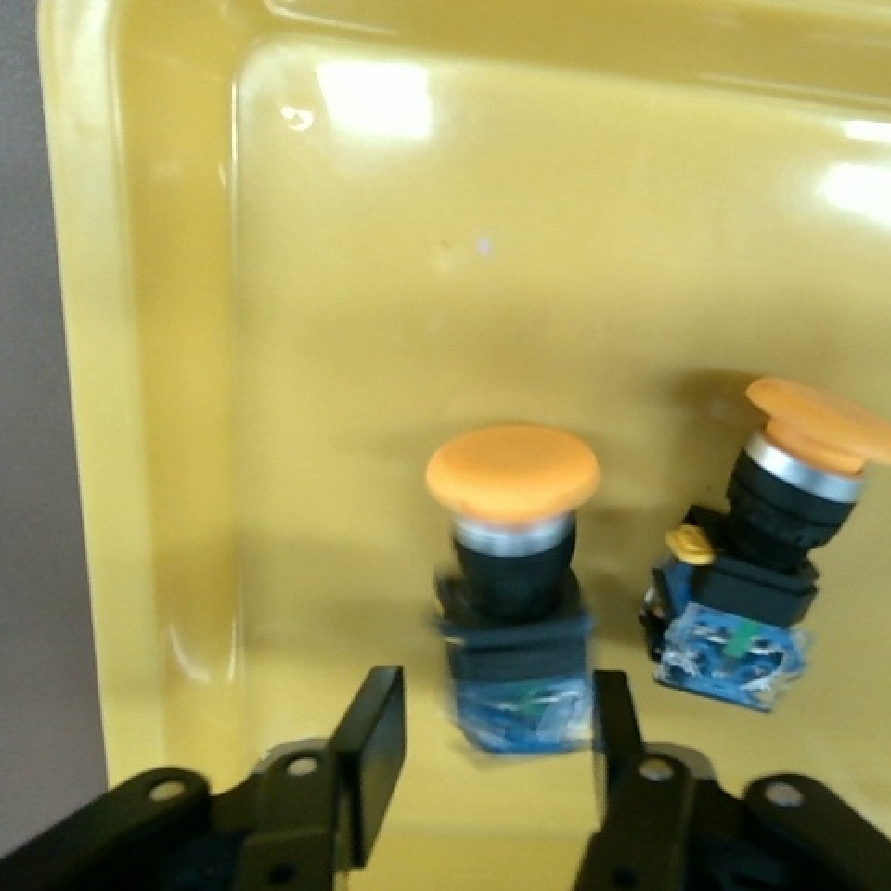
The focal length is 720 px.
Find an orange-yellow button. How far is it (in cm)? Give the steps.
Location: (513, 474)
Endpoints: (426, 475), (598, 475)
Span in the image = 598 - 426 = 172 px
Physical span ≈ 4.2 cm
Depth = focal length × physical span / span in the image = 720 × 4.2 / 172 = 17.6 cm
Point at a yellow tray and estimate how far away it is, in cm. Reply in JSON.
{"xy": [364, 231], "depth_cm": 17.0}
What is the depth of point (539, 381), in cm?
18.4
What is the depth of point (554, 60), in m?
0.157
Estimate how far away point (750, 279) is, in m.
0.180
